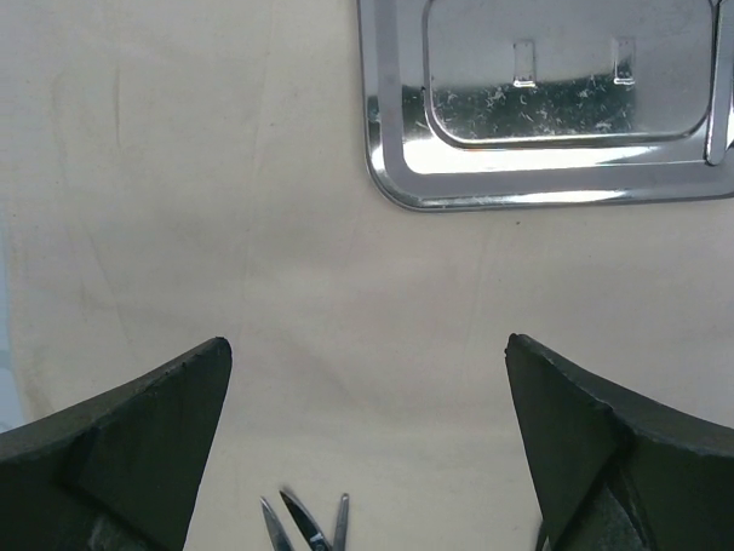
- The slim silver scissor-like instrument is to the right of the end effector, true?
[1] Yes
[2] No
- [2] No
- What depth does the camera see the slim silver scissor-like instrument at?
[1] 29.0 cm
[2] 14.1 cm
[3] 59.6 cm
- [1] 29.0 cm
